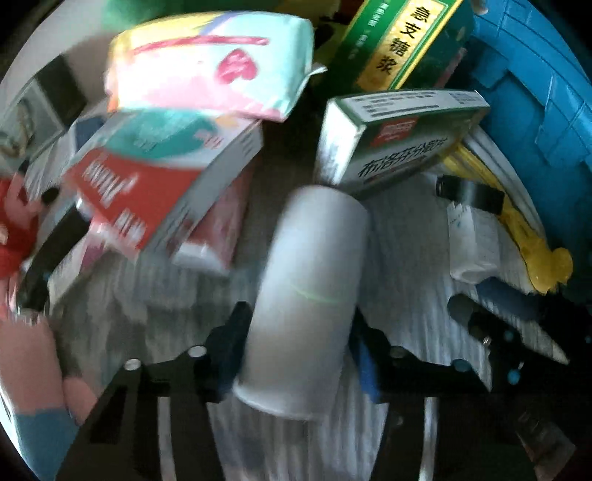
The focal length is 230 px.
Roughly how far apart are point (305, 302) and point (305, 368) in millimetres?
24

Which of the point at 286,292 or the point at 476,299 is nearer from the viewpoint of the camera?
the point at 286,292

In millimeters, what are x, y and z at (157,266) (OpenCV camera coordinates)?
(-91, 11, 131)

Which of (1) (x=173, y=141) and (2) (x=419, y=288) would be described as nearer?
(1) (x=173, y=141)

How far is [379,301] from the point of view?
127 millimetres

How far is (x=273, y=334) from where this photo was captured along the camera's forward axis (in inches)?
3.02

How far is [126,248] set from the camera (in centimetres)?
6.3

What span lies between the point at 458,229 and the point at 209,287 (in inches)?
6.81

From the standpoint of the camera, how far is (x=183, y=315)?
0.12m

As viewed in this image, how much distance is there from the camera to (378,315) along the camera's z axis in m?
0.12

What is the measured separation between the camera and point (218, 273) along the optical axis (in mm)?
127

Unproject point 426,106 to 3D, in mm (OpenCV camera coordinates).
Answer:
(63, -69, 79)

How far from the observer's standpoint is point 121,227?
0.208ft

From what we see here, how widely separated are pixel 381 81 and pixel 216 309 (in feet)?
0.50

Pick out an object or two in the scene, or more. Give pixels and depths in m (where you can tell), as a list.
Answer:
- white cylindrical roll [307,296]: 0.082 m
- black tape ring [470,192]
- crate [537,111]
- yellow plastic toy [533,244]

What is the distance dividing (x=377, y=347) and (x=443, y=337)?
81 millimetres

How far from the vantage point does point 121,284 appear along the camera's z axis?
125 millimetres

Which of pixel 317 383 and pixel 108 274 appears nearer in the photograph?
pixel 317 383
